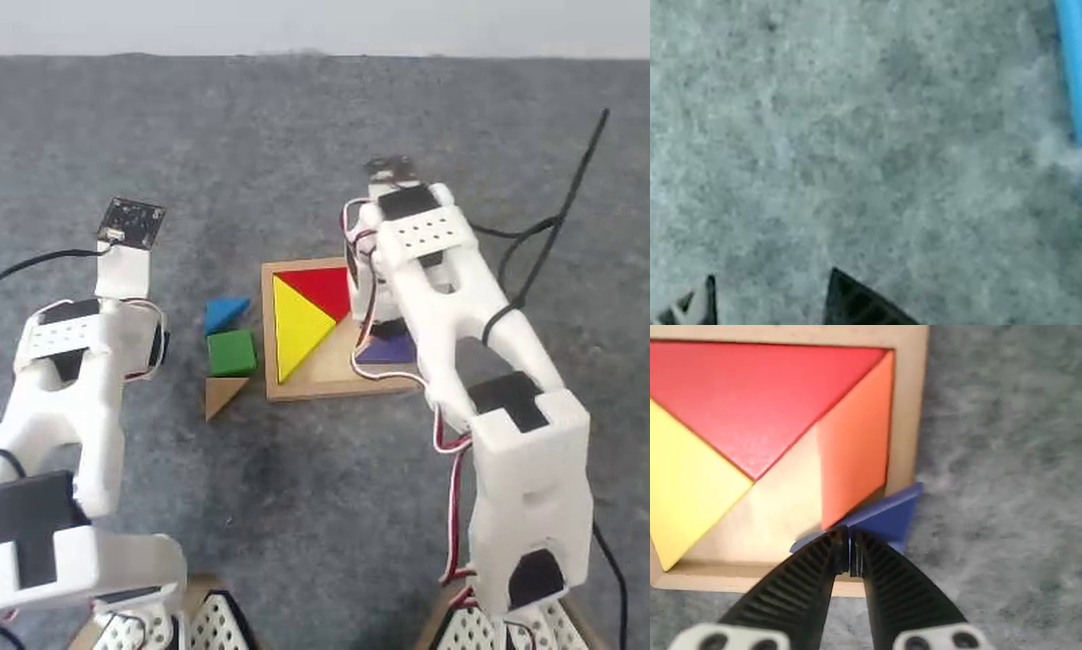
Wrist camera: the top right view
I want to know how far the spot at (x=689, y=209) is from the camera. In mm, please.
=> 125 millimetres
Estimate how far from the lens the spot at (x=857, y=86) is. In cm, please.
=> 12.3 centimetres
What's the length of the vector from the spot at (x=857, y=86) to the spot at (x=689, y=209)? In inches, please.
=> 1.4 inches
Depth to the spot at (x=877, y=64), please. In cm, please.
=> 12.2 centimetres
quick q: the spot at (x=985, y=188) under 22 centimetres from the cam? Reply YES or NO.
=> YES
